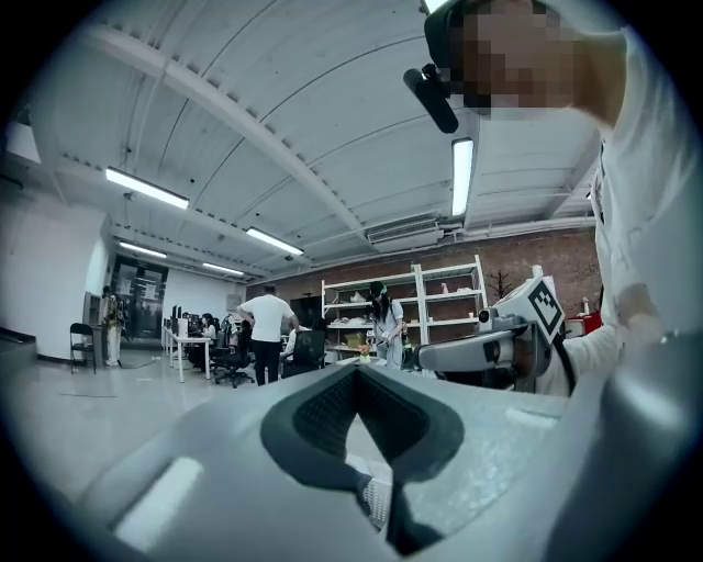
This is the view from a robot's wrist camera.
Less than 3 m between the lens and pixel (x=240, y=296)? -> Nope
What depth would a depth sensor at the camera report for pixel (x=434, y=280) (metres)? -> ~3.08 m
Pixel (x=305, y=300) and pixel (x=408, y=224): which is further from the camera? -> Pixel (x=305, y=300)
What distance is pixel (x=383, y=257) from the camera at (metres)? -> ~3.71 m
How far is pixel (x=392, y=158) from me, looking through this camera (metres)? -> ~1.66 m
Range to pixel (x=346, y=251) (metres)? -> ~4.16 m
